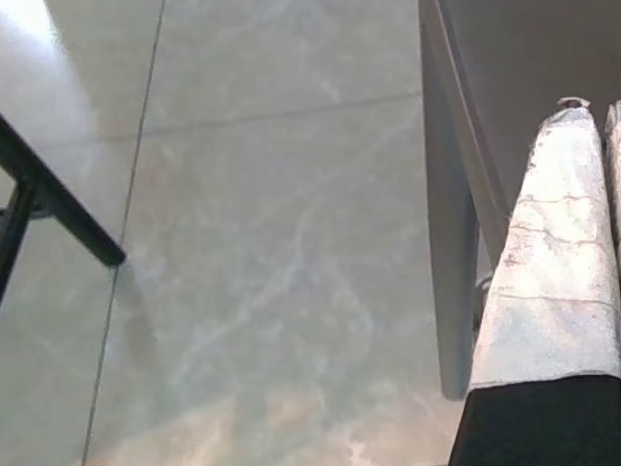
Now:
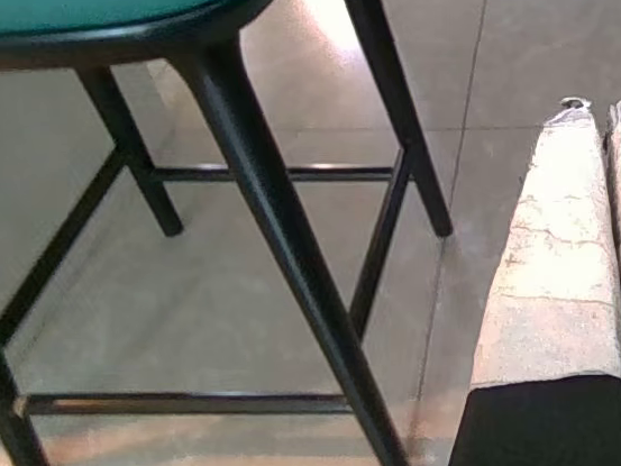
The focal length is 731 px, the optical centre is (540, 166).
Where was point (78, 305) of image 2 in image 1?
out of view
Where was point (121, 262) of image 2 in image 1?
out of view
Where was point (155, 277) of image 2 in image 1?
out of view
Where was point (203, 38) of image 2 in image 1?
out of view
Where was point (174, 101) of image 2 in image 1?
out of view
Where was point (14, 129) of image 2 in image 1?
out of view
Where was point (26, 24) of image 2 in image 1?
out of view
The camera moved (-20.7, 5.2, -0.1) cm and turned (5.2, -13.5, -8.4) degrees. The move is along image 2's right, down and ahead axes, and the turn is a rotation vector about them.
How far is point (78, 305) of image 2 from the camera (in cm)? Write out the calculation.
Same point in image 1: out of view, so can't triangulate
Depth by eye ≈ 97.5 cm
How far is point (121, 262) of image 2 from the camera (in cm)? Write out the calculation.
Same point in image 1: out of view, so can't triangulate
Depth by eye ≈ 103.2 cm
